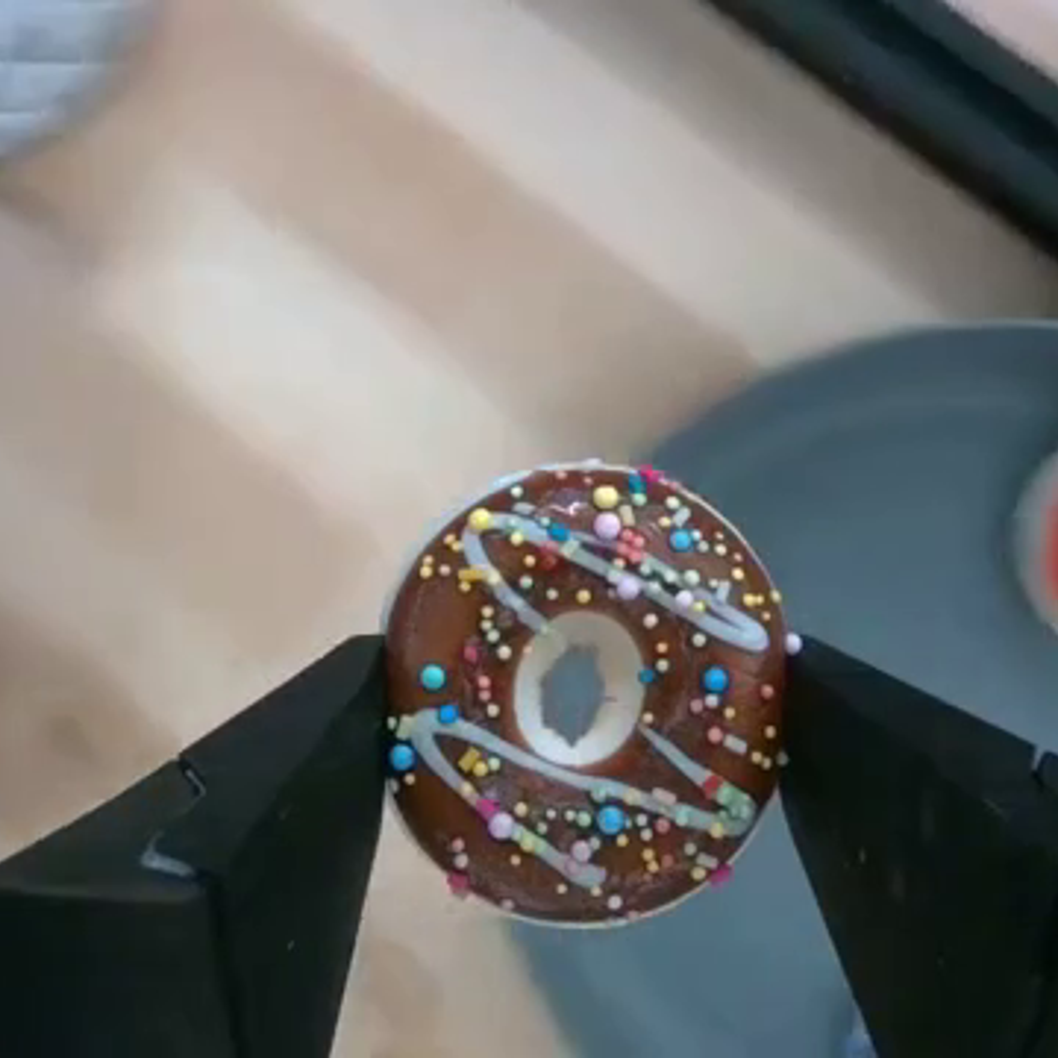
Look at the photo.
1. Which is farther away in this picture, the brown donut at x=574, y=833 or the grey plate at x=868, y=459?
The grey plate
